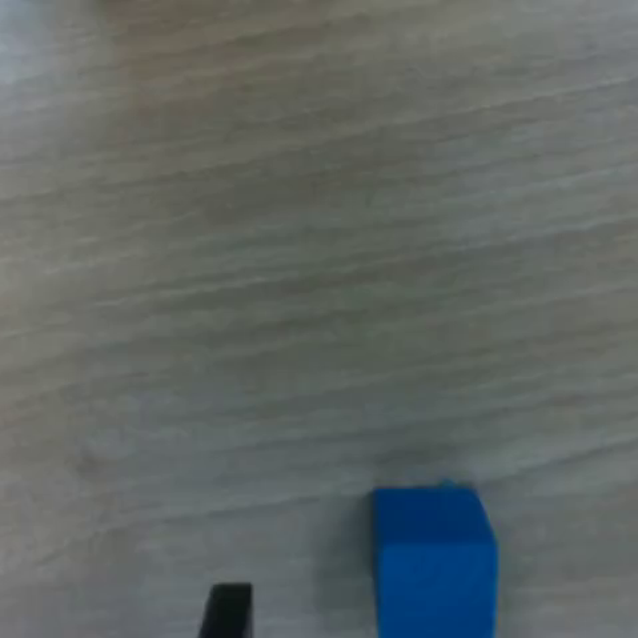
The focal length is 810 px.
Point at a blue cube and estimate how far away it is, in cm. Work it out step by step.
Location: (433, 537)
Edge pixels: (376, 562), (497, 562)
Size in the image = 497 − 376 = 121 px
True size ≈ 2.5 cm
Distance from the camera = focal length × true size ÷ size in the image = 810 × 2.5 ÷ 121 = 16.7 cm
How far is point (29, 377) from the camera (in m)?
0.192
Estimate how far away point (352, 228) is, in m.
0.184
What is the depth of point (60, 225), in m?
0.184
